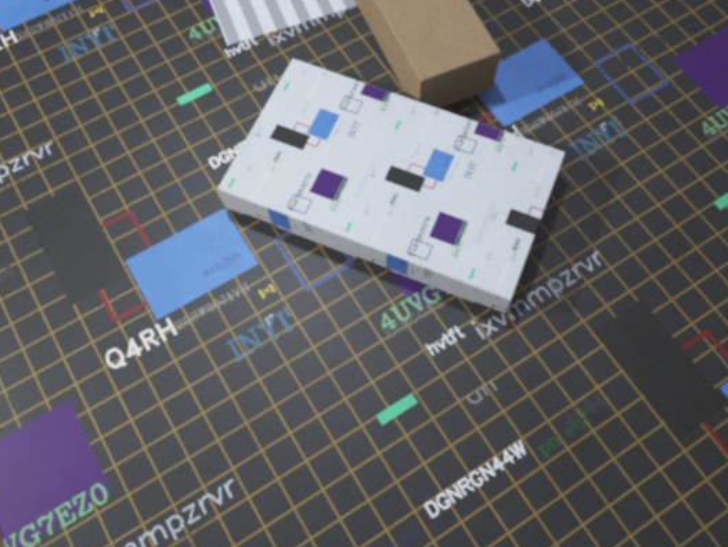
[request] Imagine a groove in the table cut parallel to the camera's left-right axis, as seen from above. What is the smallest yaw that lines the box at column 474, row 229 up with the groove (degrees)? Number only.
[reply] 23
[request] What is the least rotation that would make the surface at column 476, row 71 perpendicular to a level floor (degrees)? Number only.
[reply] 0
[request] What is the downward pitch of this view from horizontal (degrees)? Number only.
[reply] 67
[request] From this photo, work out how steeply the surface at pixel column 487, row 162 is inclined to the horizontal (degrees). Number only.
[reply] 0
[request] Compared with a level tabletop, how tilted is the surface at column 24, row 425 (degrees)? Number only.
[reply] 0
